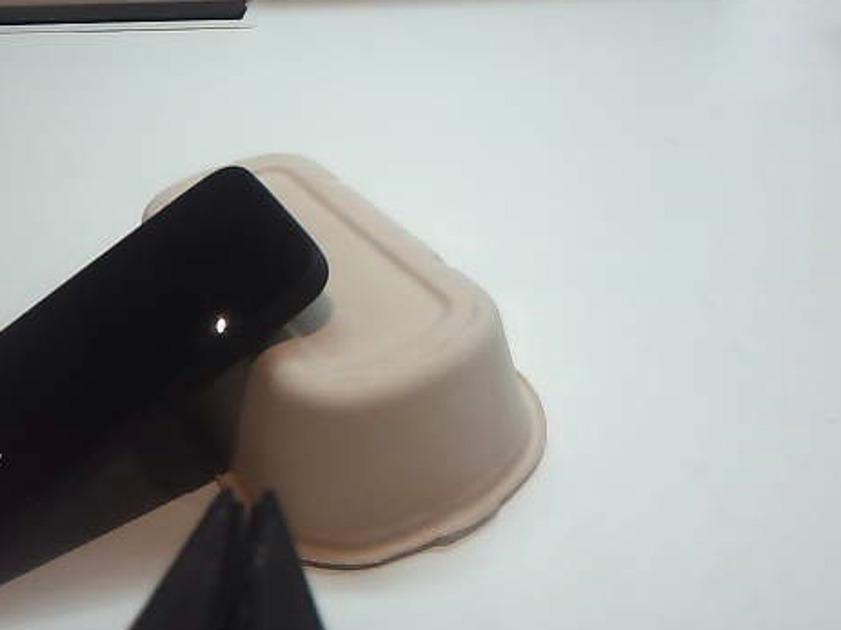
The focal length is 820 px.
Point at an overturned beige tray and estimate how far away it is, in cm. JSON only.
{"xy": [382, 387], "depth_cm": 23.9}
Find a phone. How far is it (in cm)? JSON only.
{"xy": [89, 387], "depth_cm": 25.1}
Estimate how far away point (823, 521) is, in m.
0.252
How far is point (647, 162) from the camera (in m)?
0.435
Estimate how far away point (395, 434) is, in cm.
24.1
